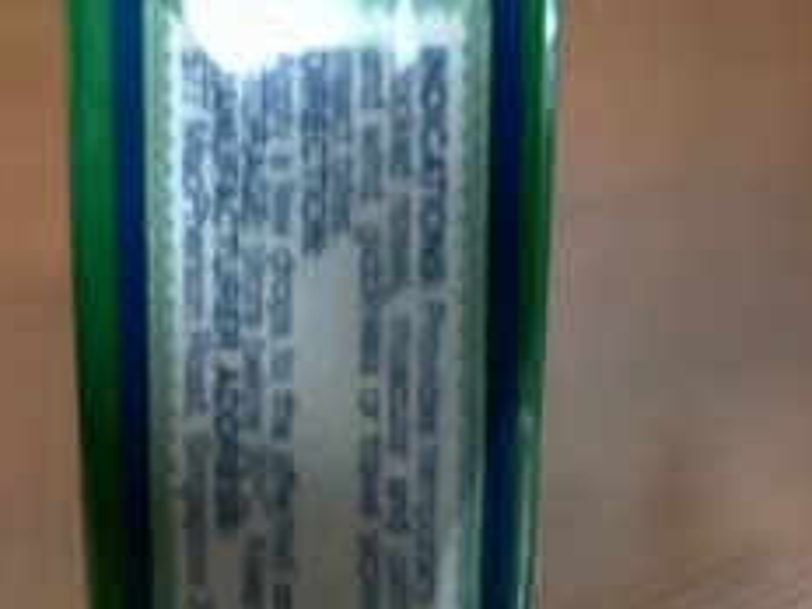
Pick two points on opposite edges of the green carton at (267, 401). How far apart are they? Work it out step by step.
Actual size ~ 2.7 cm
Endpoints: (81, 406), (540, 395)
Size in pixels = sqrt((540 - 81)**2 + (406 - 395)**2) = 459 px
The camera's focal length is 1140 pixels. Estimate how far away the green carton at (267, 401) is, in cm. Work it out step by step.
Distance = focal length * actual size / size in pixels = 1140 * 2.7 / 459 = 6.7 cm
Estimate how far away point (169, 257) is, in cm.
6.4
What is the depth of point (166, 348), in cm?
6.4
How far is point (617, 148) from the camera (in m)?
0.435
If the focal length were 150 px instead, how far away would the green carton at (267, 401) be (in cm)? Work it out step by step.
Distance = focal length * actual size / size in pixels = 150 * 2.7 / 459 = 0.9 cm
